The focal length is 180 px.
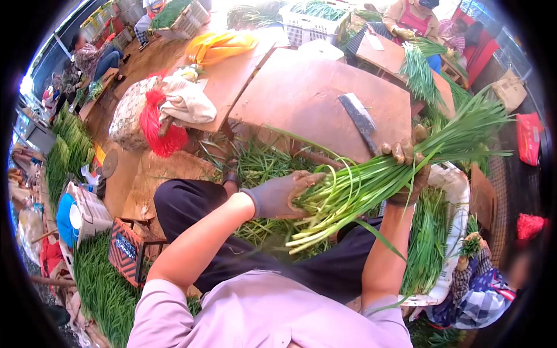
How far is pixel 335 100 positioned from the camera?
563mm

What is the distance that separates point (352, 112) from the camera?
0.541 meters

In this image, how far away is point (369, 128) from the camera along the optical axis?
52.0cm

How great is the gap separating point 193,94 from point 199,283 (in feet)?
2.086

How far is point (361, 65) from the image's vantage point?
106.5 centimetres

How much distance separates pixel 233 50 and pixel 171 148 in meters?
0.520

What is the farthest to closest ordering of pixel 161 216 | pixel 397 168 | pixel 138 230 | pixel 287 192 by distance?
pixel 138 230 → pixel 161 216 → pixel 287 192 → pixel 397 168

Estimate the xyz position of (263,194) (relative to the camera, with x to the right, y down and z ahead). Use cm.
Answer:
(-3.1, 3.8, 31.7)

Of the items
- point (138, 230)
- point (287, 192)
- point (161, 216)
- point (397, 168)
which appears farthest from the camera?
point (138, 230)

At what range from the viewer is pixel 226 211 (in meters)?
0.296

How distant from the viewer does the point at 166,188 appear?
407 mm

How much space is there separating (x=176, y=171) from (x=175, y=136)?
12.63 inches

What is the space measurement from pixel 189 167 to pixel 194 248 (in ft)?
2.587

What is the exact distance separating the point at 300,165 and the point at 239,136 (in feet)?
1.267

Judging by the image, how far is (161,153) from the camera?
68.2cm

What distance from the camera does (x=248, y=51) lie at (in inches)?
25.92

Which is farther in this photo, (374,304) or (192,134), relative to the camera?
(192,134)

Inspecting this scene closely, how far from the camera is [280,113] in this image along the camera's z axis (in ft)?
1.821

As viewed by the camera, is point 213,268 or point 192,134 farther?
point 192,134

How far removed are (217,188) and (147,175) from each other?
69.0 cm

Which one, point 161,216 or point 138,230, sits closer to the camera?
point 161,216

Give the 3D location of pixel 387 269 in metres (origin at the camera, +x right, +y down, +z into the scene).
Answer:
(0.232, 0.210, 0.294)

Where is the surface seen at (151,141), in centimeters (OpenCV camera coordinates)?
(-56.2, -13.8, 62.0)
